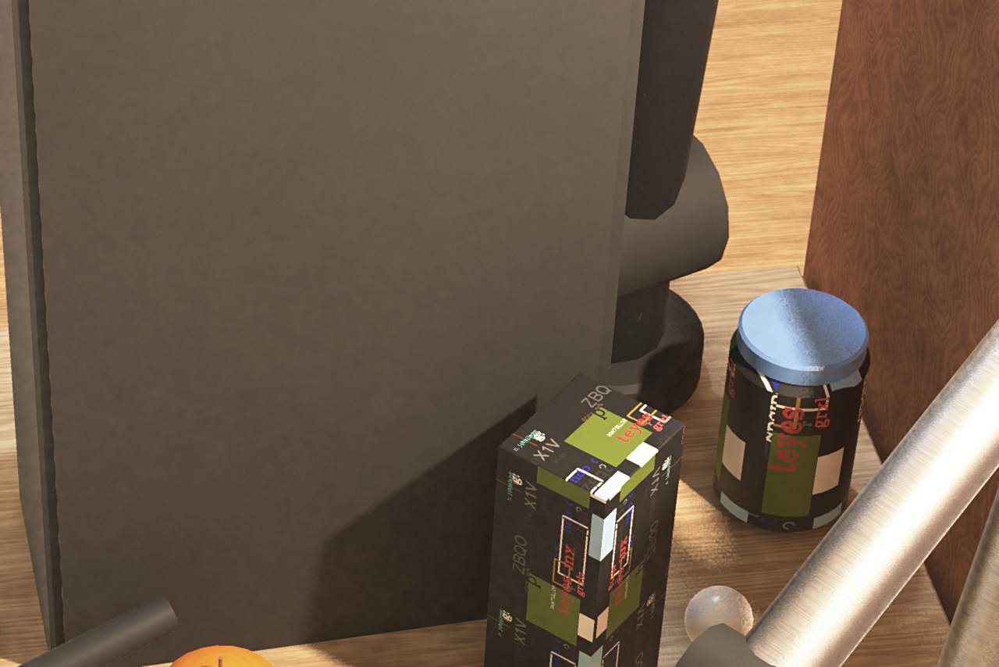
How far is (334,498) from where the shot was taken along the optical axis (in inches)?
66.83

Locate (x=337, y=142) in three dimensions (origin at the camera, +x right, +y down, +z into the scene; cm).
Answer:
(-8.2, -9.7, 154.3)

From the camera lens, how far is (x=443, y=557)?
174.7cm

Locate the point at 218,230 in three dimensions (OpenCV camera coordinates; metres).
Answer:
(-0.144, -0.053, 1.560)

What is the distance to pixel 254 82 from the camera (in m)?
1.507

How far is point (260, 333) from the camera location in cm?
161.0

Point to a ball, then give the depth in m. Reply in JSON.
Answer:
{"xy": [717, 611], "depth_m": 1.750}

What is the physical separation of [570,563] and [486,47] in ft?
0.933

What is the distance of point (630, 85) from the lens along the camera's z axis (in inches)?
61.79

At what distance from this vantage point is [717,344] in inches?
78.58

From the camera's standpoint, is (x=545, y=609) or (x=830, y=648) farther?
(x=545, y=609)

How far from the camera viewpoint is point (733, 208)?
340.5cm

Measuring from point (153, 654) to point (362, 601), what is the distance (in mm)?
123

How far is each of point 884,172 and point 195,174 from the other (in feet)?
1.734

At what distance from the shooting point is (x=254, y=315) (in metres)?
1.601

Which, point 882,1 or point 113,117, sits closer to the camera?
point 113,117

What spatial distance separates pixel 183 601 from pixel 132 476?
0.336ft

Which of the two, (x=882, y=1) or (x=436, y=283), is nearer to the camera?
(x=436, y=283)
